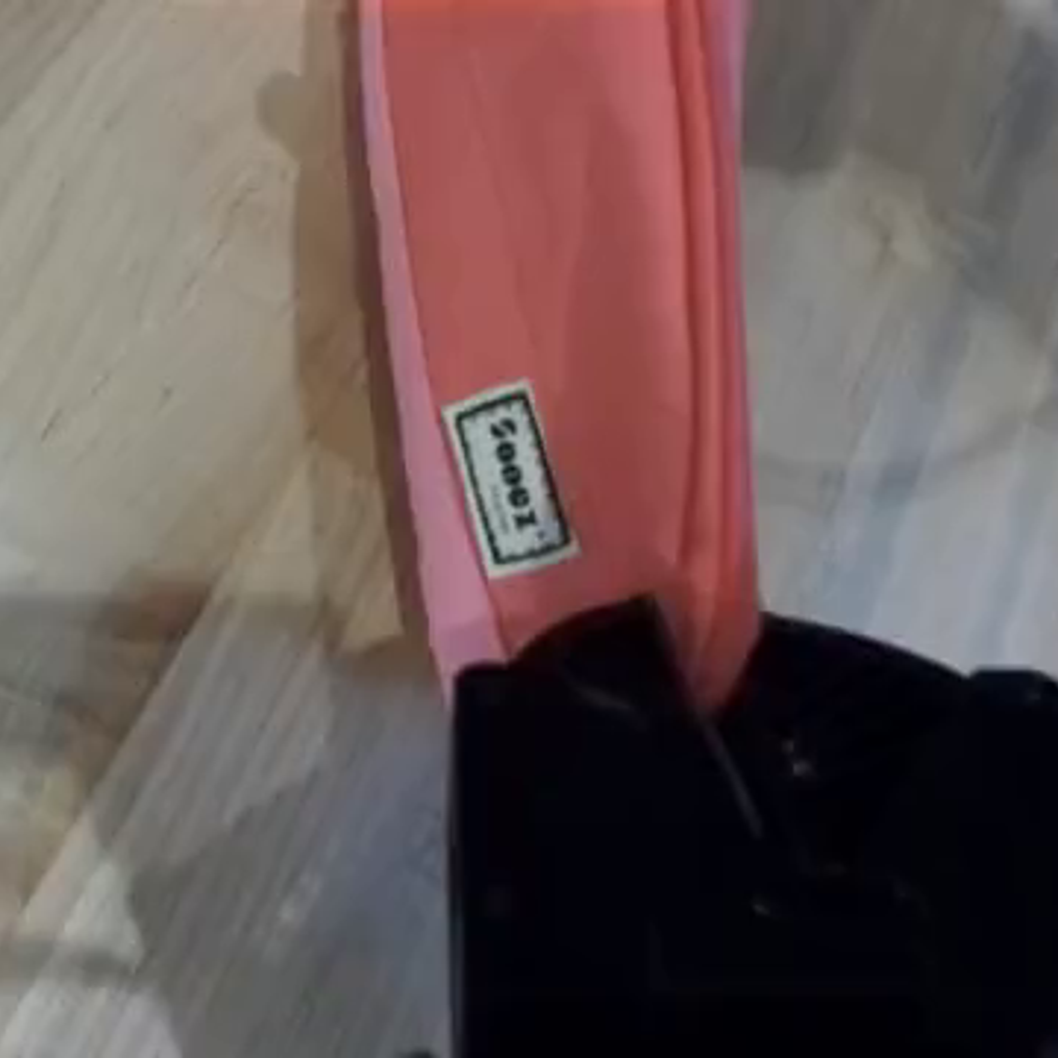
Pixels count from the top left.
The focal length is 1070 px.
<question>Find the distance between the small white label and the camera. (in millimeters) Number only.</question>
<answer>195</answer>
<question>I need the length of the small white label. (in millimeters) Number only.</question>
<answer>34</answer>
